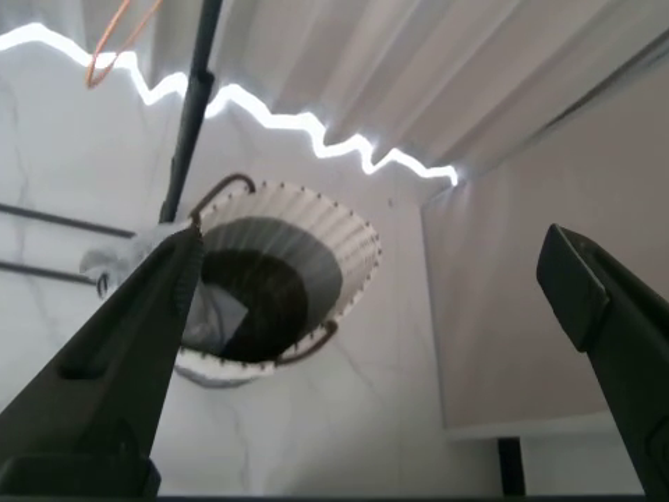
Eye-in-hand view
What is the distance between the camera and the spot at (x=541, y=161) (m)? Number only.
1.3

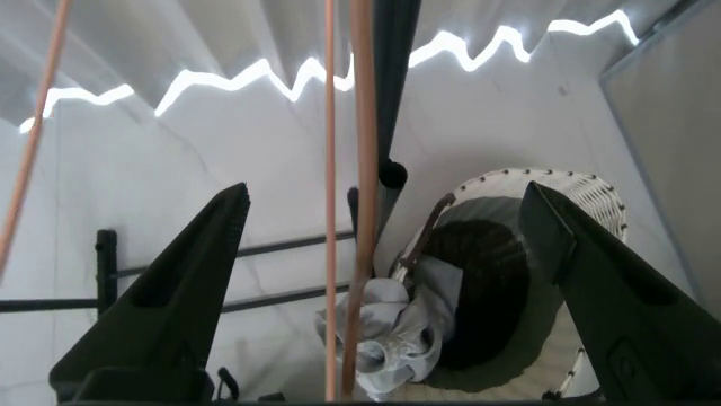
What is the distance between the camera and the spot at (x=175, y=139) (m)? Number only.
1.1

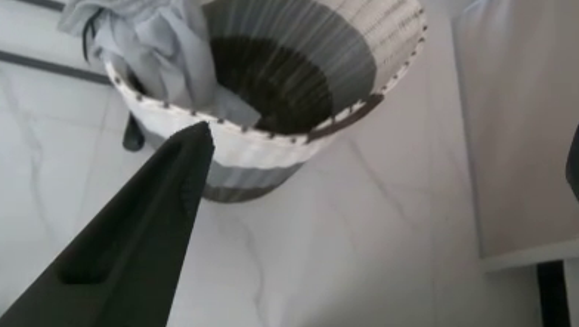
What is the distance between the camera and the spot at (x=152, y=70) (m)? Number only.
0.7

